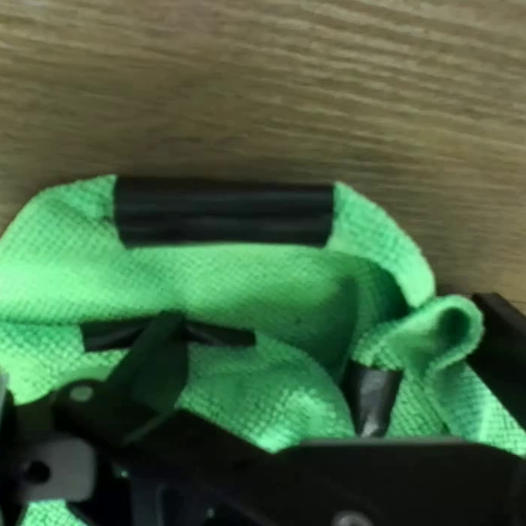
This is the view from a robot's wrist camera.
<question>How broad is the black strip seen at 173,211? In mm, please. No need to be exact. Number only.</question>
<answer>14</answer>
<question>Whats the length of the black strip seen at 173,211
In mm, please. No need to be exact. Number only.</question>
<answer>50</answer>
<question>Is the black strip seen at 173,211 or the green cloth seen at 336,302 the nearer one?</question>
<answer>black strip</answer>
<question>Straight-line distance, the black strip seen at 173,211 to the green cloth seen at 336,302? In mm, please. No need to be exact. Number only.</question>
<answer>54</answer>
